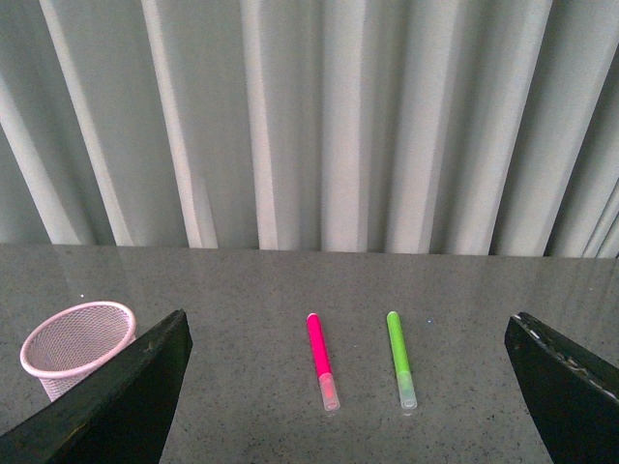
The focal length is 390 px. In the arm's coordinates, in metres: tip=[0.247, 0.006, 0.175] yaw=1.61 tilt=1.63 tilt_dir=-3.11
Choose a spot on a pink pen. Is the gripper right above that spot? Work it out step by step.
Pink pen: pixel (319, 348)
Going straight down, the gripper lands: below the picture
Gap right in the picture ≈ -0.003 m
Gap up in the picture ≈ 0.256 m
Picture right, in the arm's axes = (cos(yaw), sin(yaw)) = (cos(1.61), sin(1.61)) = (-0.039, 0.999)
Picture up, in the arm's axes = (-sin(yaw), cos(yaw)) = (-0.999, -0.039)
Move = gap right × picture right + gap up × picture up = -0.003 × (-0.039, 0.999) + 0.256 × (-0.999, -0.039) = (-0.256, -0.013) m
Target = tip + move = (0.247, 0.006) + (-0.256, -0.013) = (-0.009, -0.007) m
Distance to move = √((-0.256)² + (-0.013)²) = 0.256 m
Lined up (within 0.02 m)? 0.256 ≥ 0.02, so no
